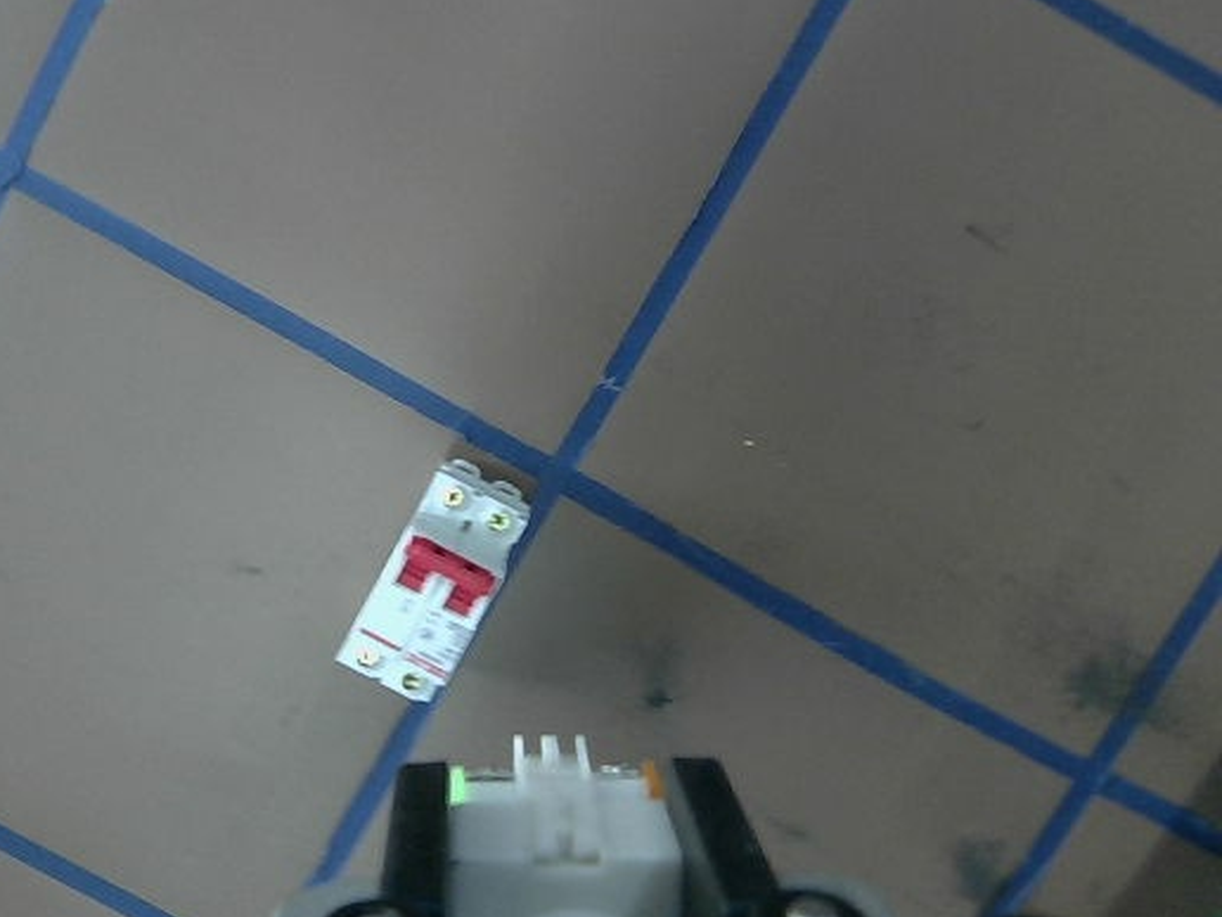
What does the white circuit breaker measure across, in millimeters? No need to be exact. Format: JSON
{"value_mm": 36}
The white circuit breaker length, in millimeters? No need to be exact. Format: JSON
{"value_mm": 81}
I want to know how far the button at (560, 794) is from the white circuit breaker at (439, 610). In millimeters, please. No need to be exact. Format: JSON
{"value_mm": 214}
